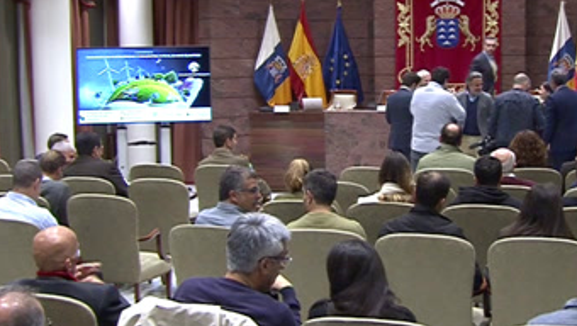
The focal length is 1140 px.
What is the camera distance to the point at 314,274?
552 cm

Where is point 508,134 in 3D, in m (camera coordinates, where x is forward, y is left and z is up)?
(10.49, -2.04, 0.26)

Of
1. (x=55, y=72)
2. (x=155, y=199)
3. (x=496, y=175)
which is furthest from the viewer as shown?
(x=55, y=72)

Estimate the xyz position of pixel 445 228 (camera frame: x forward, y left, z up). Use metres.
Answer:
(5.60, -0.78, -0.32)

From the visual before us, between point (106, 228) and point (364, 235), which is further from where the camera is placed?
point (106, 228)

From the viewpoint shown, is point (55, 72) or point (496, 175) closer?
point (496, 175)

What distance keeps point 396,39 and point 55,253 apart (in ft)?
39.2

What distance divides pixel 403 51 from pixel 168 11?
332 centimetres

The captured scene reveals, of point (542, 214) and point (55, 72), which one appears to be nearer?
point (542, 214)

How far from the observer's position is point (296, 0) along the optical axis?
16227 mm

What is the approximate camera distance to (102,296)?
14.6 feet

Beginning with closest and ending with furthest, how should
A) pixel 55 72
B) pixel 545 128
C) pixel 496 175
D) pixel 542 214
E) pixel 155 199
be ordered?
1. pixel 542 214
2. pixel 496 175
3. pixel 155 199
4. pixel 545 128
5. pixel 55 72

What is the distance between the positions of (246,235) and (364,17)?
41.1ft

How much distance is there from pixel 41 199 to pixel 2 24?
8.08 meters

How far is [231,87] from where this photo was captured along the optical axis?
1586cm

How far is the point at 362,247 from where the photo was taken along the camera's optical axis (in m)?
4.08

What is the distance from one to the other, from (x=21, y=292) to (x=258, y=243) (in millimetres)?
1038

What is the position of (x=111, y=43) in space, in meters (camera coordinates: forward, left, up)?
(16.83, 2.58, 1.74)

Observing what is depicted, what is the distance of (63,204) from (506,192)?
9.81ft

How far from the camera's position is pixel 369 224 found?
653cm

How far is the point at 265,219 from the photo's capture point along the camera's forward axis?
4286 millimetres

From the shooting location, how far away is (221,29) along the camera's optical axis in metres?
15.8

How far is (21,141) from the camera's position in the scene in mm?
15409
